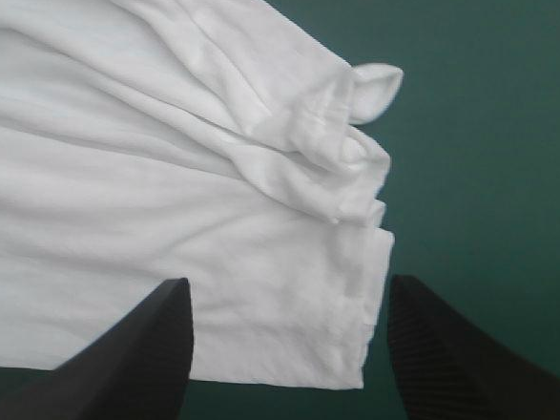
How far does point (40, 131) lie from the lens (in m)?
0.265

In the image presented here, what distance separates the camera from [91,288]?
27.0 centimetres

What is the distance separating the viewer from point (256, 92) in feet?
0.855

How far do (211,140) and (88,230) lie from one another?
0.085 meters

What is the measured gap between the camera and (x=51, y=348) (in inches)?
10.75

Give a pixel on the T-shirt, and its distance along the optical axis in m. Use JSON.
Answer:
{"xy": [168, 171], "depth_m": 0.262}

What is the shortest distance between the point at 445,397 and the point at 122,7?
25.1cm

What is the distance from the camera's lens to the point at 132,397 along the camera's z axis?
82mm

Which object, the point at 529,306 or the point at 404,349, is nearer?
the point at 404,349

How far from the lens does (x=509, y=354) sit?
0.083 m

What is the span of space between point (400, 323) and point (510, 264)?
0.185 m

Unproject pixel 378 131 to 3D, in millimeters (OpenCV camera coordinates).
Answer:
(55, -44, 261)

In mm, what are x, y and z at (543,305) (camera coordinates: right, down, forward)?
(147, 53, 268)

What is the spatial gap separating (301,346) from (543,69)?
203 mm

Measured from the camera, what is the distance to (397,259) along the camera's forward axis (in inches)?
10.54

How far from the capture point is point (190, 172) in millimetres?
261

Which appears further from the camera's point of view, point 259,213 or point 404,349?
point 259,213
